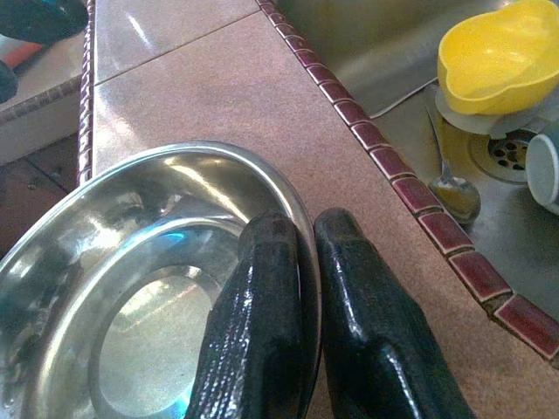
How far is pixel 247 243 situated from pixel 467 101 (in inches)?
11.66

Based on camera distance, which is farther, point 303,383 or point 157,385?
point 157,385

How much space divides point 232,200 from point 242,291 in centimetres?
8.8

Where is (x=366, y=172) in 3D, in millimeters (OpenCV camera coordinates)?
(39, -15, 161)

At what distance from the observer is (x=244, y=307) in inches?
2.38

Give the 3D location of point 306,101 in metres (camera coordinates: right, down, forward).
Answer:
(0.015, -0.059, 0.200)

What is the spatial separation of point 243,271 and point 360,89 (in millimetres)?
394

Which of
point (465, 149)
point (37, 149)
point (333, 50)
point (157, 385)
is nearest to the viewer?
point (157, 385)

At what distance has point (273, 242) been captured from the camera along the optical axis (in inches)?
2.98

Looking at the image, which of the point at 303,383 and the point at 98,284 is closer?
the point at 303,383

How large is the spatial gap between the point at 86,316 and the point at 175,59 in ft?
0.643

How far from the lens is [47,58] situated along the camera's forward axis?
0.595 metres

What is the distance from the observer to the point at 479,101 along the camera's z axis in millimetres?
300

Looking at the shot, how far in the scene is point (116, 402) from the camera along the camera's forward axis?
135 mm

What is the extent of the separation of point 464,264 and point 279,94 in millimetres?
138

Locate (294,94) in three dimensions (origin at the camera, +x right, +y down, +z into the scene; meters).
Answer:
(0.008, -0.065, 0.206)

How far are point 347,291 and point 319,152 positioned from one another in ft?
0.392

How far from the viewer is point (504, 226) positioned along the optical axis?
29.7 cm

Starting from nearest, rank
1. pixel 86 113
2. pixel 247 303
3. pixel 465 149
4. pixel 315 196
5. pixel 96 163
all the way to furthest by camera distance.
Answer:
pixel 247 303
pixel 315 196
pixel 96 163
pixel 86 113
pixel 465 149

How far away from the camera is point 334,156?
0.563 feet

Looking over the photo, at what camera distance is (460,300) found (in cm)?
12.1

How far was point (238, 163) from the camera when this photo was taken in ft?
0.444

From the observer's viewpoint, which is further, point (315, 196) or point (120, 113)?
point (120, 113)
